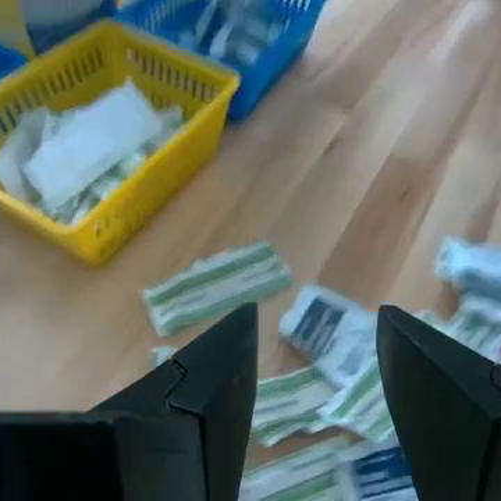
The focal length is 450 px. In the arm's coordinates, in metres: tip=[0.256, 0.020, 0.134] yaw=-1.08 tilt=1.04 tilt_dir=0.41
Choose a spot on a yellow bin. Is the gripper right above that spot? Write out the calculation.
Yellow bin: at (109, 53)
Spot straight below the gripper: (265, 470)
Error right in the image ≈ -0.124 m
Error up in the image ≈ 0.254 m
Image right, in the arm's axes = (cos(yaw), sin(yaw)) = (cos(-1.08), sin(-1.08)) = (0.471, -0.882)
Image up, in the arm's axes = (-sin(yaw), cos(yaw)) = (0.882, 0.471)
Move = error right × image right + error up × image up = -0.124 × (0.471, -0.882) + 0.254 × (0.882, 0.471) = (0.166, 0.229) m
Target = tip + move = (0.256, 0.020) + (0.166, 0.229) = (0.422, 0.249) m
Distance to move = √(0.166² + 0.229²) = 0.283 m
Lined up (within 0.02 m)? 0.283 ≥ 0.02, so no
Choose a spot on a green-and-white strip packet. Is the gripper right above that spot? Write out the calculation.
Green-and-white strip packet: at (240, 276)
Spot straight below the gripper: (265, 470)
Error right in the image ≈ -0.019 m
Error up in the image ≈ 0.105 m
Image right, in the arm's axes = (cos(yaw), sin(yaw)) = (cos(-1.08), sin(-1.08)) = (0.471, -0.882)
Image up, in the arm's axes = (-sin(yaw), cos(yaw)) = (0.882, 0.471)
Move = error right × image right + error up × image up = -0.019 × (0.471, -0.882) + 0.105 × (0.882, 0.471) = (0.084, 0.066) m
Target = tip + move = (0.256, 0.020) + (0.084, 0.066) = (0.340, 0.086) m
Distance to move = √(0.084² + 0.066²) = 0.107 m
Lined up (within 0.02 m)? 0.107 ≥ 0.02, so no
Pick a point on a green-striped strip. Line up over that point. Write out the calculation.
Green-striped strip: at (260, 252)
Spot straight below the gripper: (265, 470)
Error right in the image ≈ -0.007 m
Error up in the image ≈ 0.121 m
Image right, in the arm's axes = (cos(yaw), sin(yaw)) = (cos(-1.08), sin(-1.08)) = (0.471, -0.882)
Image up, in the arm's axes = (-sin(yaw), cos(yaw)) = (0.882, 0.471)
Move = error right × image right + error up × image up = -0.007 × (0.471, -0.882) + 0.121 × (0.882, 0.471) = (0.103, 0.063) m
Target = tip + move = (0.256, 0.020) + (0.103, 0.063) = (0.359, 0.083) m
Distance to move = √(0.103² + 0.063²) = 0.121 m
Lined up already (within 0.02 m)? 0.121 ≥ 0.02, so no
